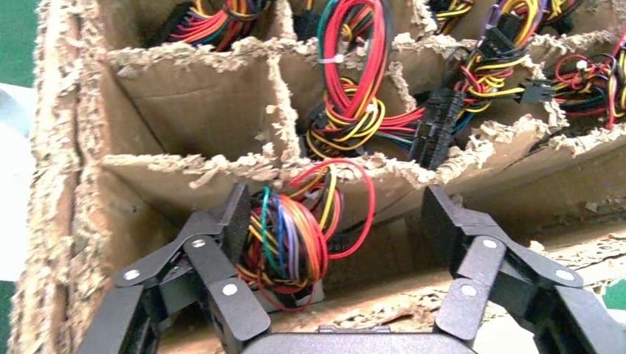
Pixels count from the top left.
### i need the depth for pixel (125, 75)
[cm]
17.6 cm

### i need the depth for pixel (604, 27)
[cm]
25.0 cm

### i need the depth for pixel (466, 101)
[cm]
21.9 cm

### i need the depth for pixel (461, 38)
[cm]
26.5 cm

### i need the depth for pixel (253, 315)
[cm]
7.8 cm

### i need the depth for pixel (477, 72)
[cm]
21.3 cm

